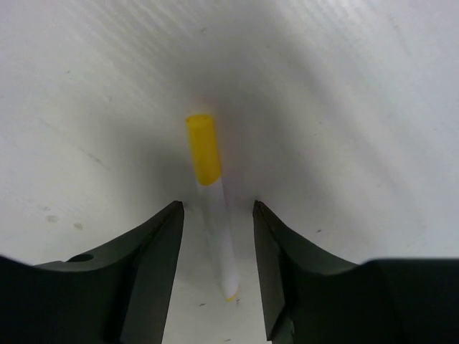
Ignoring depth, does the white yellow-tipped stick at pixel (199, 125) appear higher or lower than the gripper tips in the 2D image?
Higher
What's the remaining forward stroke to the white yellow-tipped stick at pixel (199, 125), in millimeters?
11mm
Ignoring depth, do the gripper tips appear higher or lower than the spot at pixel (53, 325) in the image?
Higher
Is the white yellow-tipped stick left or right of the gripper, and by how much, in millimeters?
Left 7mm
